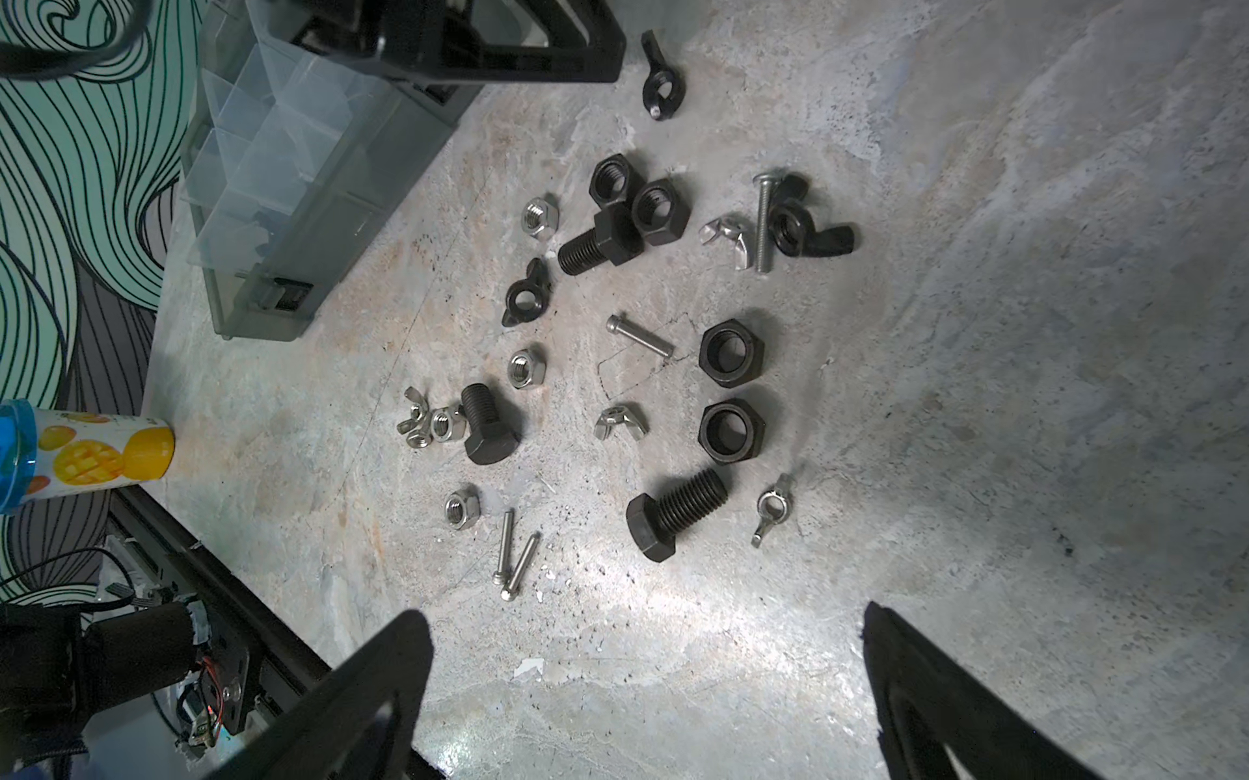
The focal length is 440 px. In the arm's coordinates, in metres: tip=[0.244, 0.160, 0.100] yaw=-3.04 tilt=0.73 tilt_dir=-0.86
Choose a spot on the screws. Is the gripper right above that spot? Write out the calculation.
Screws: pixel (674, 518)
Going straight down, the gripper lands at: (743, 545)
Offset right in the image: about -0.024 m
Offset up in the image: about 0.010 m
Image right, in the arm's axes = (cos(yaw), sin(yaw)) = (cos(-3.04), sin(-3.04)) = (-0.995, -0.101)
Image up, in the arm's axes = (-sin(yaw), cos(yaw)) = (0.101, -0.995)
Move = offset right * image right + offset up * image up = -0.024 * (-0.995, -0.101) + 0.010 * (0.101, -0.995) = (0.025, -0.008) m
New position = tip + move = (0.244, 0.160) + (0.025, -0.008) = (0.269, 0.152) m
Distance to move = sqrt(0.025^2 + (-0.008)^2) = 0.026 m
Lined up (within 0.02 m)? 0.026 >= 0.02, so no
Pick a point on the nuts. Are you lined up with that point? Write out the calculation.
Nuts: pixel (730, 352)
Going straight down, the gripper lands at: (743, 545)
Offset right in the image: about -0.003 m
Offset up in the image: about 0.075 m
Image right, in the arm's axes = (cos(yaw), sin(yaw)) = (cos(-3.04), sin(-3.04)) = (-0.995, -0.101)
Image up, in the arm's axes = (-sin(yaw), cos(yaw)) = (0.101, -0.995)
Move = offset right * image right + offset up * image up = -0.003 * (-0.995, -0.101) + 0.075 * (0.101, -0.995) = (0.011, -0.074) m
New position = tip + move = (0.244, 0.160) + (0.011, -0.074) = (0.255, 0.086) m
Distance to move = sqrt(0.011^2 + (-0.074)^2) = 0.075 m
Lined up (within 0.02 m)? 0.075 >= 0.02, so no
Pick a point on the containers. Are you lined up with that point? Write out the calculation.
Containers: pixel (271, 177)
Going straight down, the gripper lands at: (743, 545)
Offset right in the image: about -0.315 m
Offset up in the image: about 0.209 m
Image right, in the arm's axes = (cos(yaw), sin(yaw)) = (cos(-3.04), sin(-3.04)) = (-0.995, -0.101)
Image up, in the arm's axes = (-sin(yaw), cos(yaw)) = (0.101, -0.995)
Move = offset right * image right + offset up * image up = -0.315 * (-0.995, -0.101) + 0.209 * (0.101, -0.995) = (0.335, -0.176) m
New position = tip + move = (0.244, 0.160) + (0.335, -0.176) = (0.579, -0.016) m
Distance to move = sqrt(0.335^2 + (-0.176)^2) = 0.378 m
Lined up (within 0.02 m)? 0.378 >= 0.02, so no
